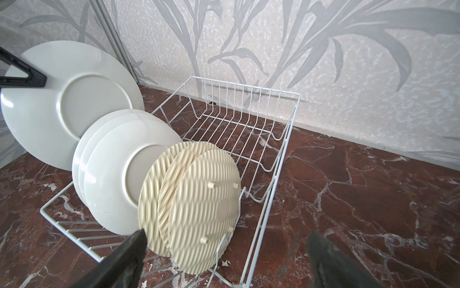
Query: how far from the white plate at (99, 128) are the gripper tips right now
Result: approximately 27.7 centimeters
Query: Could you tell me how far to the left or right the plain white ceramic dish at (127, 151) is from the fingers?
Result: left: 16.2 centimeters
